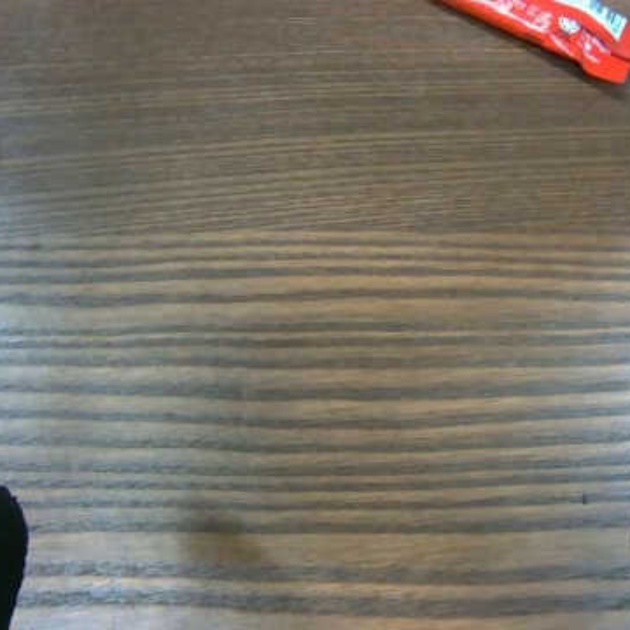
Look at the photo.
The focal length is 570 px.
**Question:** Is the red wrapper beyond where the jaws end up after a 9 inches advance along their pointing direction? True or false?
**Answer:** False

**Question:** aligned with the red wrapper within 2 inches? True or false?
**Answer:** False

